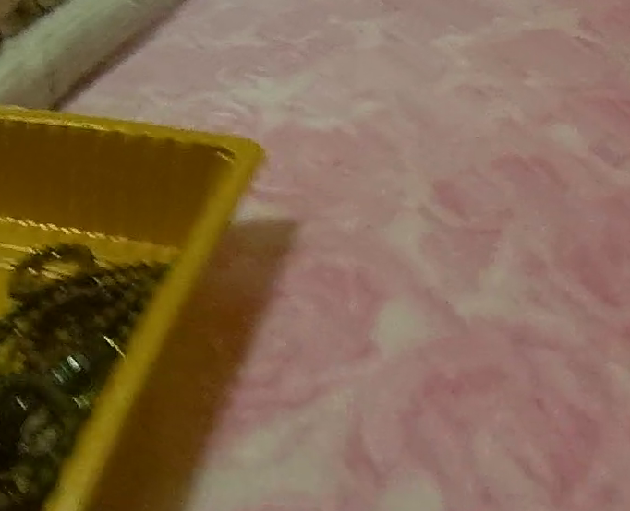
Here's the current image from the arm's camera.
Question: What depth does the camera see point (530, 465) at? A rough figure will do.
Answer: 9in

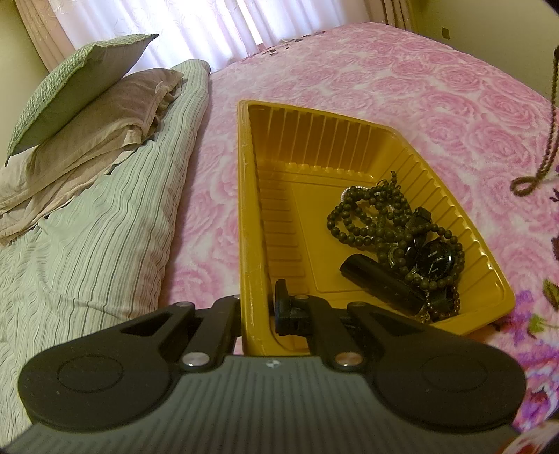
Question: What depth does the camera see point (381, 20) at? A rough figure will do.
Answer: 55in

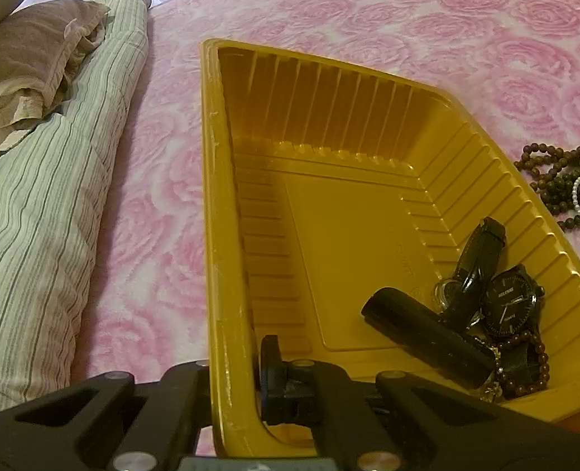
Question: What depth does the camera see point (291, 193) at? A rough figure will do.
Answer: 11in

